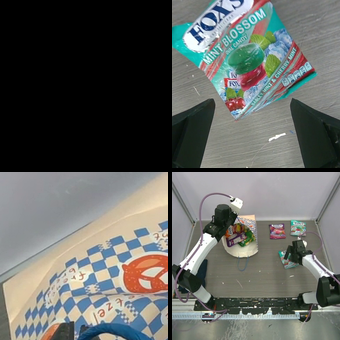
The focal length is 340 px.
Prompt: How far from the camera would you say point (51, 211) is? Reply in plain English.
Response: I'd estimate 0.551 m.

Prompt: Distance from camera to point (55, 217): does it exceed 0.7 m?
Response: No

Prompt: What's the range from the camera to point (36, 253)? Reply in plain English.
Response: 0.612 m from the camera.

Prompt: Q: distance between point (130, 190) and point (51, 211)? Reply in plain English.
Response: roughly 0.132 m

Prompt: For this image, determine the depth of point (120, 186). Reply in plain English.
Response: Close to 0.554 m.

